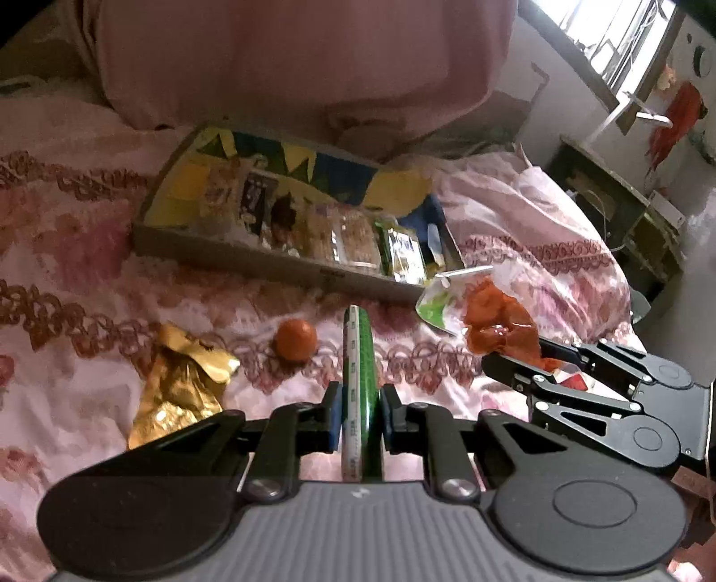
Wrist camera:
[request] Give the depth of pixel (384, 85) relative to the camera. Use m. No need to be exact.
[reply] I'd say 0.52 metres.
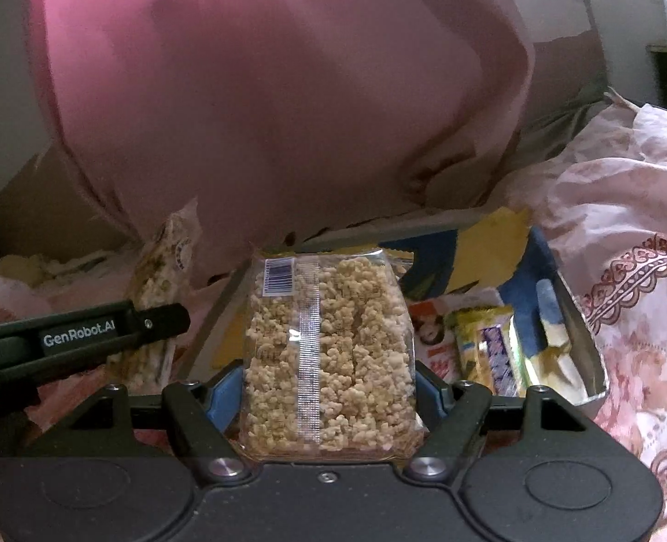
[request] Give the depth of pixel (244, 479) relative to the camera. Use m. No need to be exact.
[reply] I'd say 0.05 metres.
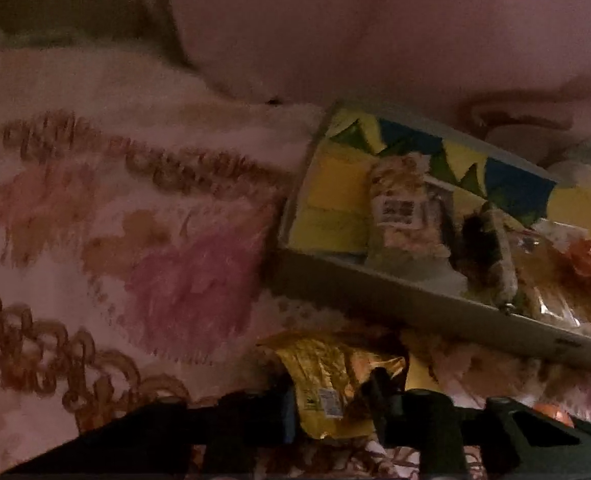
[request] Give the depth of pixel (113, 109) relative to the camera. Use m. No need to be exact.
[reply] I'd say 0.30 metres.
